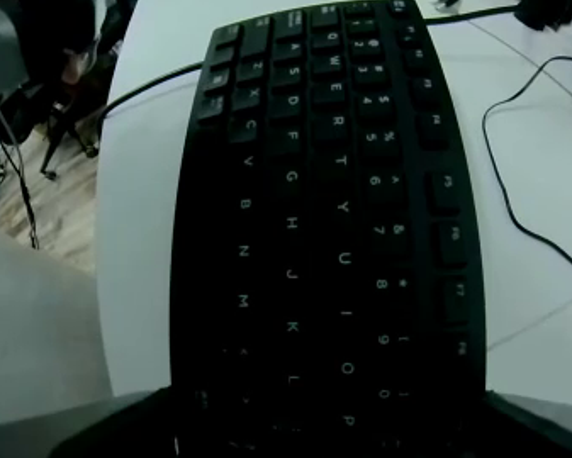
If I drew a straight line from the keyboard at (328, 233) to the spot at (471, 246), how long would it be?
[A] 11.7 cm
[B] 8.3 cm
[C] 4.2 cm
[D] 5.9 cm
D
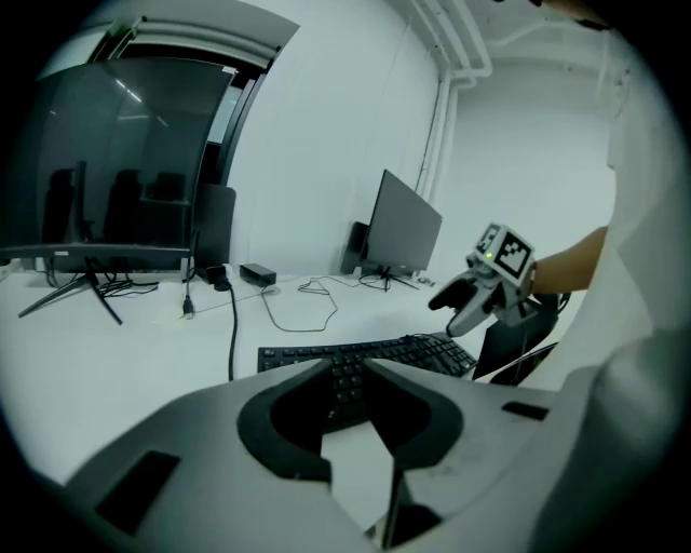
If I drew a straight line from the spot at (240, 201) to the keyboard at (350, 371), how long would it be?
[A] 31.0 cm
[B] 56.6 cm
B
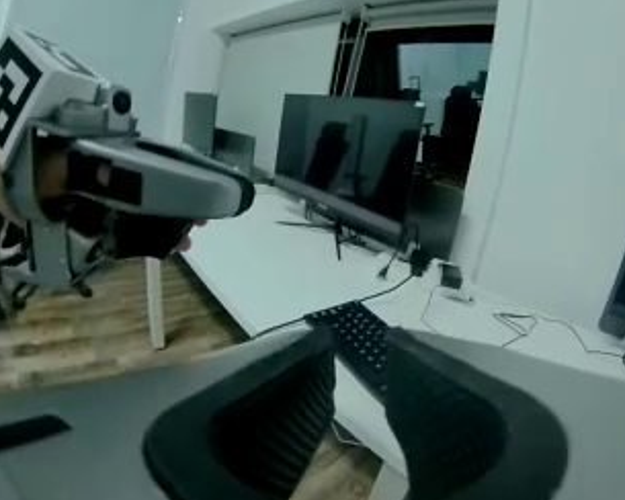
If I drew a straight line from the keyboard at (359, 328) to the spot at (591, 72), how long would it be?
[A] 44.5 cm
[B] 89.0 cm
B
